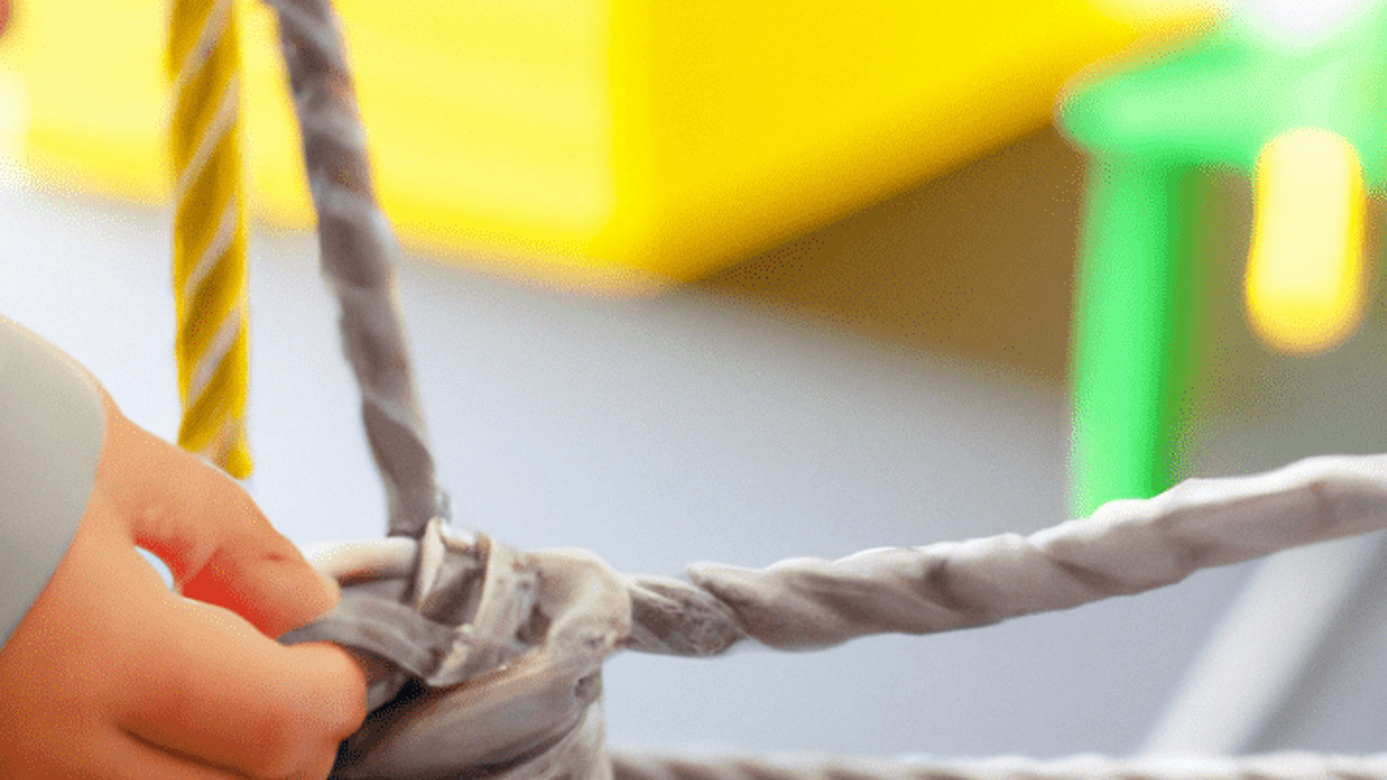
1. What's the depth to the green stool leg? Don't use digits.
one hundred thirty-seven centimetres
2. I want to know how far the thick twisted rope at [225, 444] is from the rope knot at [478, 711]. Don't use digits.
six centimetres
